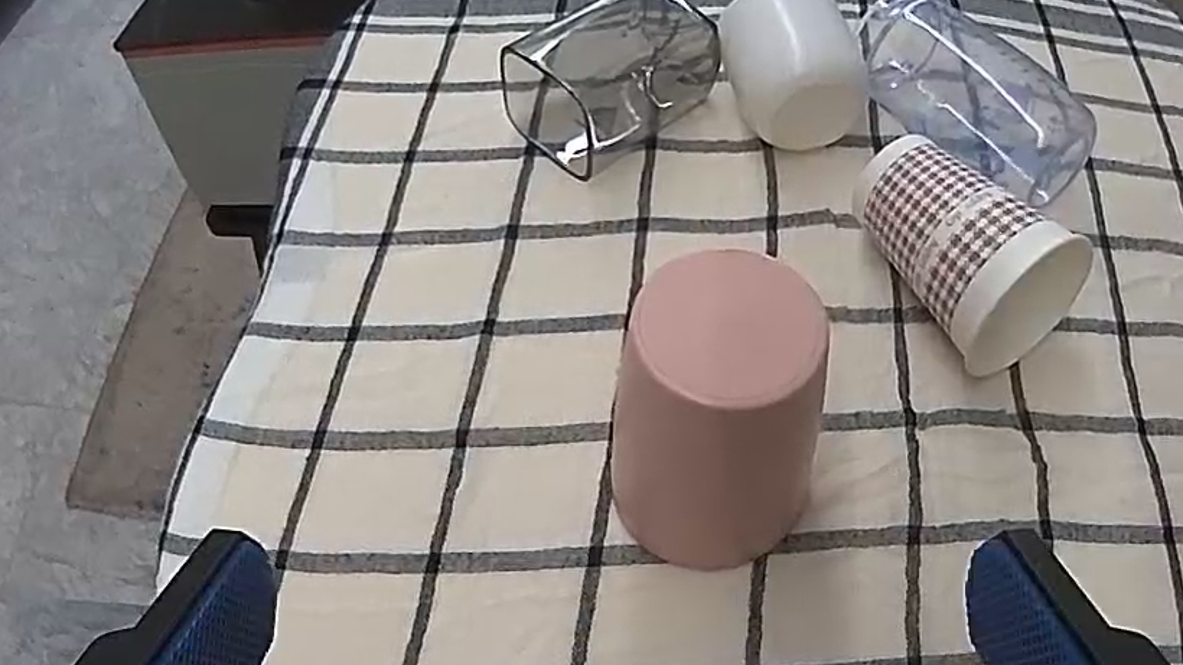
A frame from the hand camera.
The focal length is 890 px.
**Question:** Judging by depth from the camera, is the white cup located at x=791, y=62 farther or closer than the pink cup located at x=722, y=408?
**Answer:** farther

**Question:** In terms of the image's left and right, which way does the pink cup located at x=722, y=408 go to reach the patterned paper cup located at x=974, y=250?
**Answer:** right

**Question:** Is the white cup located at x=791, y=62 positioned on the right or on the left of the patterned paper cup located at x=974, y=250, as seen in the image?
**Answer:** left

